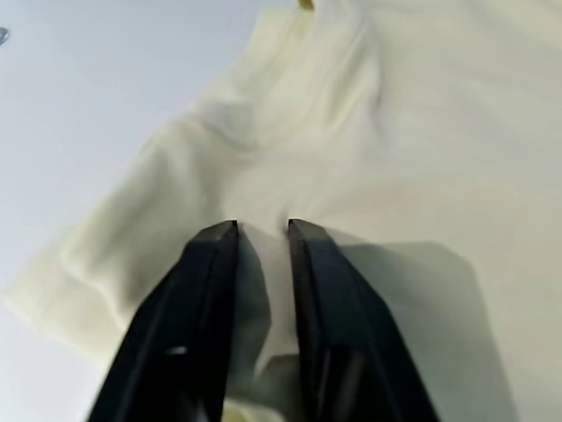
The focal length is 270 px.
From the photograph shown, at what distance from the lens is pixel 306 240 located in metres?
0.074

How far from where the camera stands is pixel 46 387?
0.083 meters

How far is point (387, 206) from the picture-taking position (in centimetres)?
10.1

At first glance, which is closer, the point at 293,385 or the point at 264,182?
the point at 293,385

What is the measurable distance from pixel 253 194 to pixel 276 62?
74mm

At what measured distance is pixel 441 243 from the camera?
9.3 centimetres

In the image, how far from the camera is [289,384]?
0.071m

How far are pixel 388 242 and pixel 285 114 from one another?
0.070 metres

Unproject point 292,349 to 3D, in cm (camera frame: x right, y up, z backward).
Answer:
(0.3, -3.9, -7.5)

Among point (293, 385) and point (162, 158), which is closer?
point (293, 385)

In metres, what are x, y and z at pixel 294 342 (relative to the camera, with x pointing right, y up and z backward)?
(0.004, -0.038, -0.077)

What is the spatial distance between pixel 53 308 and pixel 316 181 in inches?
3.90

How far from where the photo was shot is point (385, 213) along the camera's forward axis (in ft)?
0.329

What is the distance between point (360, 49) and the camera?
0.131 metres

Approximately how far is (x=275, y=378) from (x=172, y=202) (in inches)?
2.70

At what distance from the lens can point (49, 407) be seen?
3.22 inches

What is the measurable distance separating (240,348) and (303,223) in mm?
45

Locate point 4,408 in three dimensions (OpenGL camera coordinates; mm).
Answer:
(-92, -65, -85)

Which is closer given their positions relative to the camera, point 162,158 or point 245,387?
point 245,387

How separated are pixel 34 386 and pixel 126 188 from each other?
0.070m

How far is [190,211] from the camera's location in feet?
0.336
